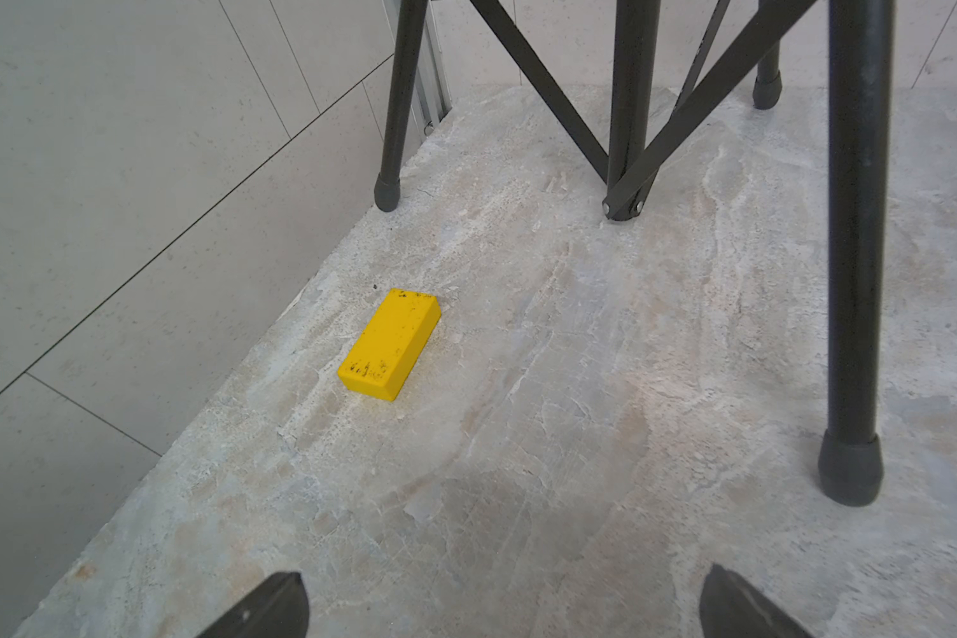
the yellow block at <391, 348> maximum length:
6 centimetres
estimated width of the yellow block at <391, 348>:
3 centimetres
